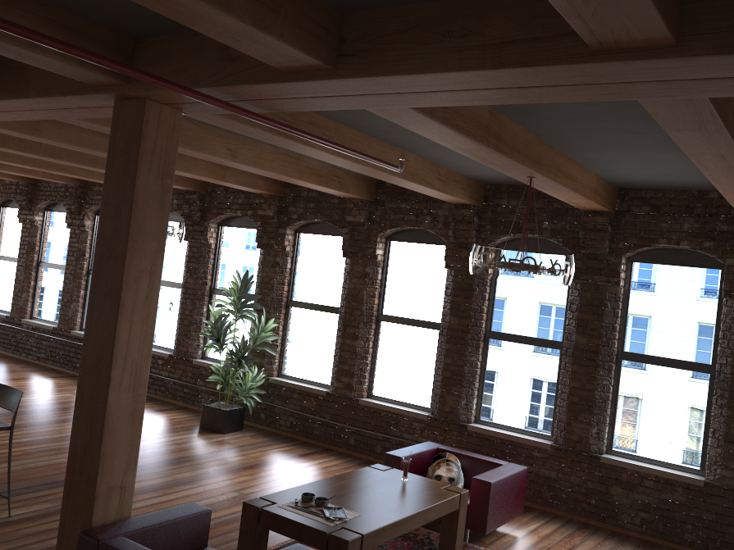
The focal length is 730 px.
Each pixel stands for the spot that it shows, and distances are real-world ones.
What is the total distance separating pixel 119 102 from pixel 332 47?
1719 mm

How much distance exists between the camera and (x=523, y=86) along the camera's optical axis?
307 centimetres

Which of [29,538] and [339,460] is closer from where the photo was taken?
[29,538]

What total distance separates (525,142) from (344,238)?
13.9 feet

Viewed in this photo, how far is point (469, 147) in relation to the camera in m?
4.79

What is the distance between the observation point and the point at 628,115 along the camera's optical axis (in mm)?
4503

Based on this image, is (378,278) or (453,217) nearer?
(453,217)

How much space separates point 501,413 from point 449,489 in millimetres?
2319

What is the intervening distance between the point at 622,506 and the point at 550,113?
14.3 ft

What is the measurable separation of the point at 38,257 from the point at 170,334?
376 centimetres

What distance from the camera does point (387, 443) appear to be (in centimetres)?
870

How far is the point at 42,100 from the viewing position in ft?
15.3

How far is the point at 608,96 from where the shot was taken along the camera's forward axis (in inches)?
121

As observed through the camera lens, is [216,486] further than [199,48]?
Yes

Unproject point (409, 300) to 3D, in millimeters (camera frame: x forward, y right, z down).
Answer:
(8885, 521, 309)

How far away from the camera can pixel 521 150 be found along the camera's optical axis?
17.0 feet

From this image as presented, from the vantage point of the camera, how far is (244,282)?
918cm

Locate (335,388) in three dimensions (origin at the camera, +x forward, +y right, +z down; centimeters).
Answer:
(917, -40, 143)

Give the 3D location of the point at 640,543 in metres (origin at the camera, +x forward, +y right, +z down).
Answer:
(6.95, 2.59, 2.53)

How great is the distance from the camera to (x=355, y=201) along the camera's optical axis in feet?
29.3

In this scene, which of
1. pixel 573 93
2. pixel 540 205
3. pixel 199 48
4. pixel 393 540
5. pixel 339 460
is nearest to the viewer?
pixel 573 93

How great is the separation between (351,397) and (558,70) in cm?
671

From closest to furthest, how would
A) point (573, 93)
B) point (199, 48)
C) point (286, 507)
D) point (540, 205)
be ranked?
point (573, 93), point (199, 48), point (286, 507), point (540, 205)
